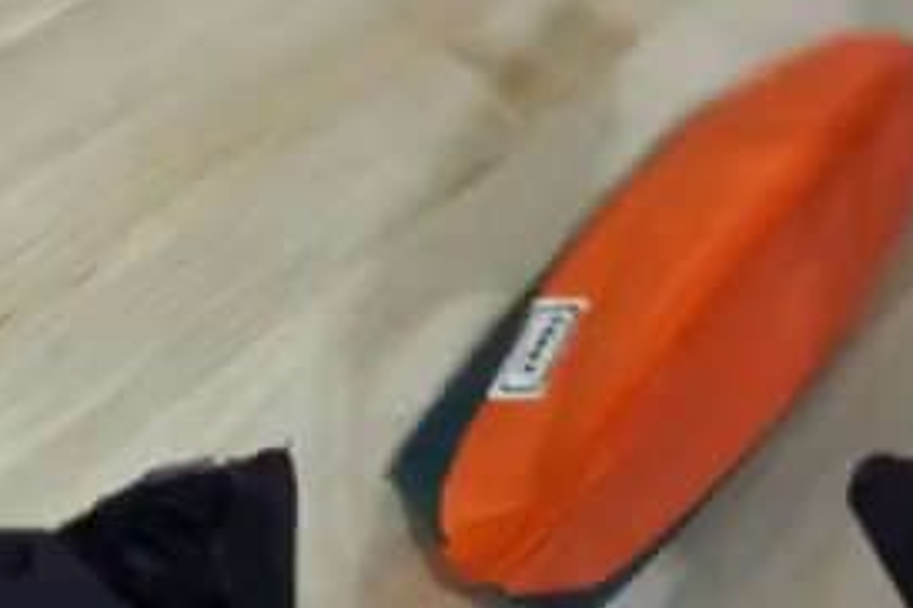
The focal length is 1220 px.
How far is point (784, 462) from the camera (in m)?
0.418
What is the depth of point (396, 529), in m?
0.381
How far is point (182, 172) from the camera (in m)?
0.414
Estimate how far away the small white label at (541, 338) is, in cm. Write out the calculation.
Real size ≈ 3.4 cm
Opposite edges: (514, 399), (560, 299)
Size in the image = √((560 - 514)² + (399 - 299)²) = 110 px
Distance = focal length · real size / size in the image = 1220 · 3.4 / 110 = 37.7 cm
